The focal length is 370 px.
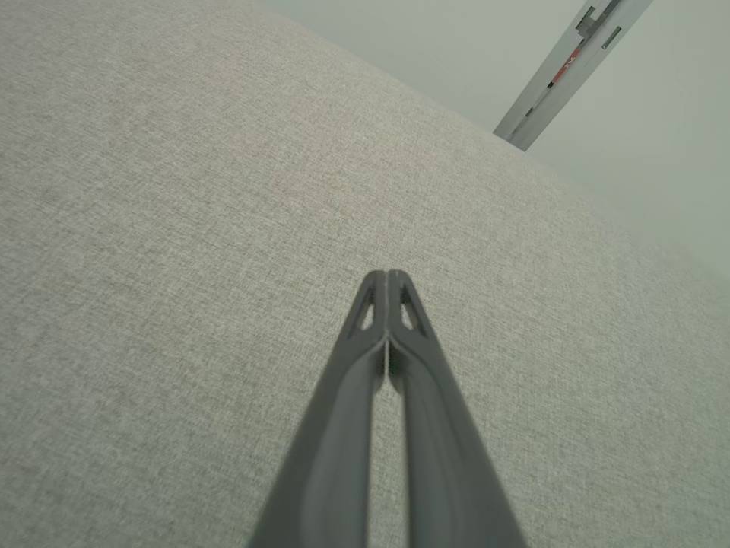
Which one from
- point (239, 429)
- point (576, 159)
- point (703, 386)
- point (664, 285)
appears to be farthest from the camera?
point (576, 159)

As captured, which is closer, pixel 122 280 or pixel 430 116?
pixel 122 280

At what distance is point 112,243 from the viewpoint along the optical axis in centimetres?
15.3

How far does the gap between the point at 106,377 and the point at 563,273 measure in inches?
10.57

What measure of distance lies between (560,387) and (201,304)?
0.185 meters

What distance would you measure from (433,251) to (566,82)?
0.565 metres

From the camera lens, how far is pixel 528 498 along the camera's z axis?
0.525 feet

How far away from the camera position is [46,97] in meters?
0.183

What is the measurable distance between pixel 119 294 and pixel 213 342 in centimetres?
4.1

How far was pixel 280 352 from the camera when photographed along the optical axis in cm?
15.5

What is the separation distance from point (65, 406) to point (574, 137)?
0.776 metres

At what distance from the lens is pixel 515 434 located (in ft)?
0.571

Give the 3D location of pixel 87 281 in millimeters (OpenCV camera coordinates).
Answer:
(-106, 3, 142)

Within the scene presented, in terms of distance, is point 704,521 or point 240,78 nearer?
point 704,521

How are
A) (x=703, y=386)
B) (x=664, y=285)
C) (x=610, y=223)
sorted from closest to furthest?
(x=703, y=386), (x=664, y=285), (x=610, y=223)

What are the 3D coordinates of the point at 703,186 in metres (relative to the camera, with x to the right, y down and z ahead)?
(0.635, -0.164, 0.647)

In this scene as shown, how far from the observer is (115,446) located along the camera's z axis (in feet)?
0.399

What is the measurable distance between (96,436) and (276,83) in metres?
0.243

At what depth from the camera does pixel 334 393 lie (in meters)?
0.065

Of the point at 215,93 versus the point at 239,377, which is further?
the point at 215,93

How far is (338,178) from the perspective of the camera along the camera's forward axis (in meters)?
0.228

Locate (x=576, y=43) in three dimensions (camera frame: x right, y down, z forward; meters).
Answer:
(0.334, -0.364, 0.548)

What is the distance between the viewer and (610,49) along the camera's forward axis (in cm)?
53.9
